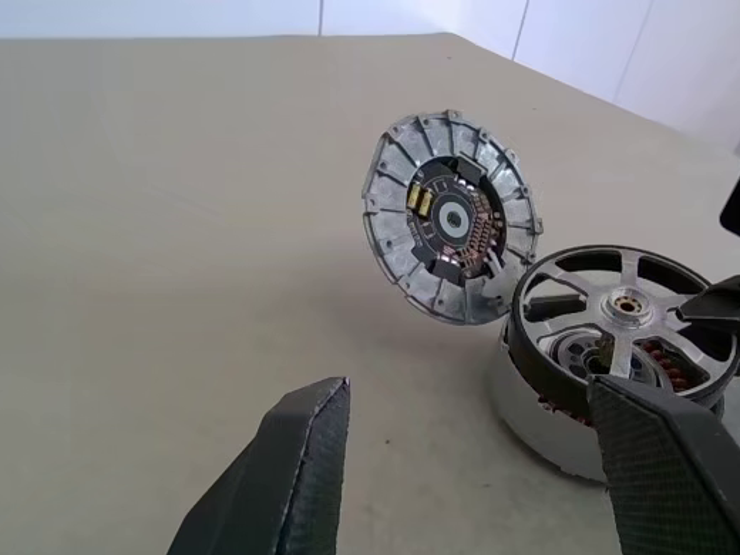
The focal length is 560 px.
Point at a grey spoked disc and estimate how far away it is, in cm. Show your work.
Pixel: (450, 219)
Opposite edges: (416, 116), (485, 322)
Size in the image = √((485 − 416)² + (322 − 116)²) = 217 px
Actual size ≈ 8.7 cm
Depth = focal length × actual size / size in the image = 560 × 8.7 / 217 = 22.5 cm
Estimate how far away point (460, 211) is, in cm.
23.1
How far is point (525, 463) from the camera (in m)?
0.223
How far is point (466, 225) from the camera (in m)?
0.232
